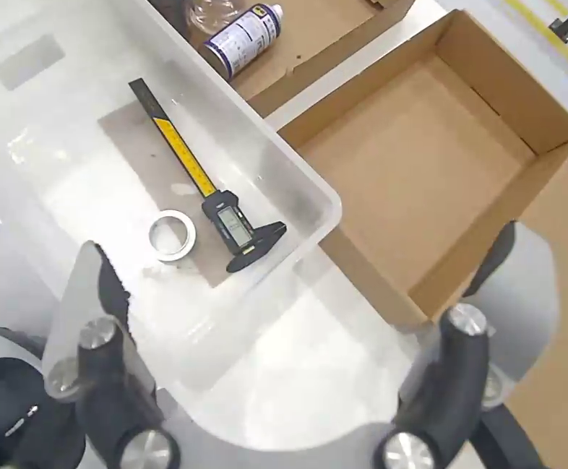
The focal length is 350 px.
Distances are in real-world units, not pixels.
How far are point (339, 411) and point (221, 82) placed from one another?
313 mm

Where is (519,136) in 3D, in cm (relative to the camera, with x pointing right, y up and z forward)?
(31.1, 12.8, 44.4)

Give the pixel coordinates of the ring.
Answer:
(173, 235)

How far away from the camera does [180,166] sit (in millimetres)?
357

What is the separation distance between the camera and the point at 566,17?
182.6 cm

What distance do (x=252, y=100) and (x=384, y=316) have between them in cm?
24.9

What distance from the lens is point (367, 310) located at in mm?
354

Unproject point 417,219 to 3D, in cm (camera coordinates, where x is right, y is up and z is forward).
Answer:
(15.1, 1.7, 39.0)

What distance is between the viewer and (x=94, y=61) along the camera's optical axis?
347mm

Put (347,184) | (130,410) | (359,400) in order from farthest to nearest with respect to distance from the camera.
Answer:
1. (347,184)
2. (359,400)
3. (130,410)

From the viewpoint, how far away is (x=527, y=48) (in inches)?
67.83

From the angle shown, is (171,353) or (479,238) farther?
(479,238)

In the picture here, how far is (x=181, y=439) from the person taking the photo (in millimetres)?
62

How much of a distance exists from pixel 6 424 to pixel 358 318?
0.749 meters

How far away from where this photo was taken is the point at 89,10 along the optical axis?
295mm

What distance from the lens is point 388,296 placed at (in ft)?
1.025

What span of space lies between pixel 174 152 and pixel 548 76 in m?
2.114

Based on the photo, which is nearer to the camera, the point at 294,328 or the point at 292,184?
the point at 292,184
